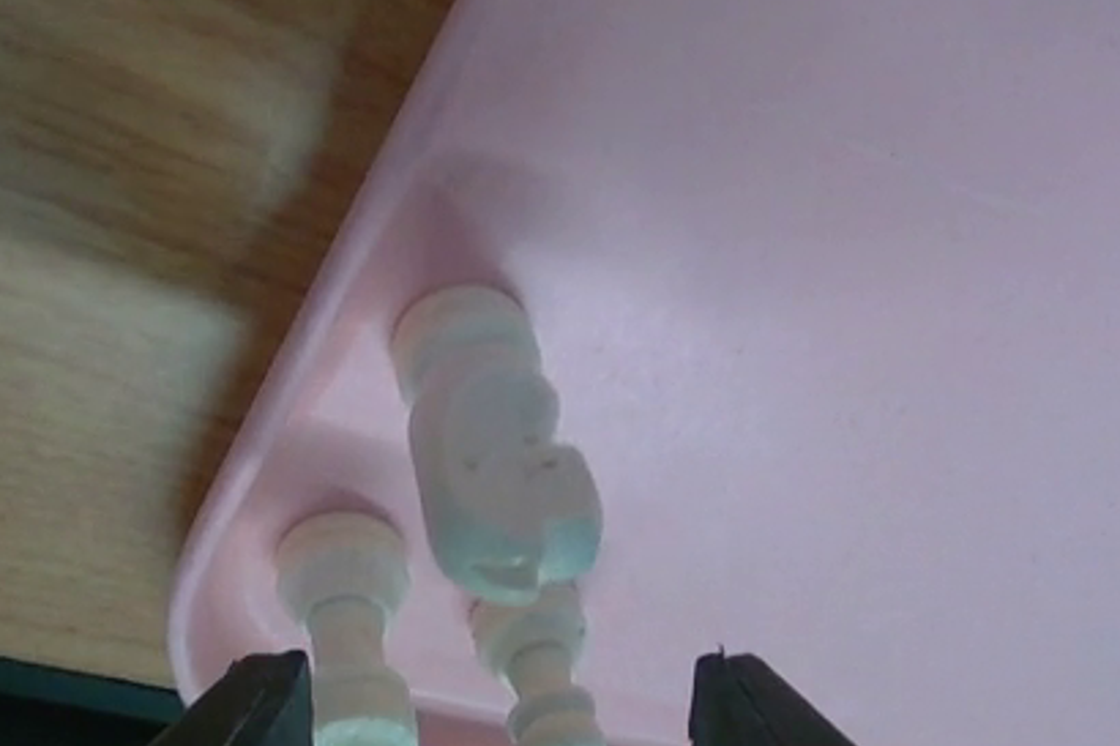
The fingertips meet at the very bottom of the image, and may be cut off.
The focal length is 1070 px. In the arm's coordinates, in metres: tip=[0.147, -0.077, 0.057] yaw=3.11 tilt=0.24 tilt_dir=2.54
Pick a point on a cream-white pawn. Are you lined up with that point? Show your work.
Cream-white pawn: at (340, 561)
Spot straight below the gripper: (433, 425)
Offset right in the picture ~ -0.014 m
Offset up in the picture ~ -0.013 m
Picture right, in the arm's axes = (cos(yaw), sin(yaw)) = (cos(3.11), sin(3.11)) = (-1.000, 0.032)
Picture up, in the arm's axes = (-sin(yaw), cos(yaw)) = (-0.032, -1.000)
Move = offset right * picture right + offset up * picture up = -0.014 * (-1.000, 0.032) + (-0.013) * (-0.032, -1.000) = (0.014, 0.013) m
Target = tip + move = (0.147, -0.077) + (0.014, 0.013) = (0.161, -0.064) m
Length of the move = sqrt(0.014**2 + 0.013**2) = 0.019 m
Lined up (within 0.02 m)? 0.019 < 0.02, so yes
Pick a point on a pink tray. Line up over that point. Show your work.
Pink tray: at (900, 94)
Spot straight below the gripper: (433, 425)
Offset right in the picture ~ 0.054 m
Offset up in the picture ~ 0.039 m
Picture right, in the arm's axes = (cos(yaw), sin(yaw)) = (cos(3.11), sin(3.11)) = (-1.000, 0.032)
Picture up, in the arm's axes = (-sin(yaw), cos(yaw)) = (-0.032, -1.000)
Move = offset right * picture right + offset up * picture up = 0.054 * (-1.000, 0.032) + 0.039 * (-0.032, -1.000) = (-0.055, -0.037) m
Target = tip + move = (0.147, -0.077) + (-0.055, -0.037) = (0.092, -0.114) m
Length of the move = sqrt((-0.055)**2 + (-0.037)**2) = 0.066 m
Lined up already (within 0.02 m)? 0.066 >= 0.02, so no
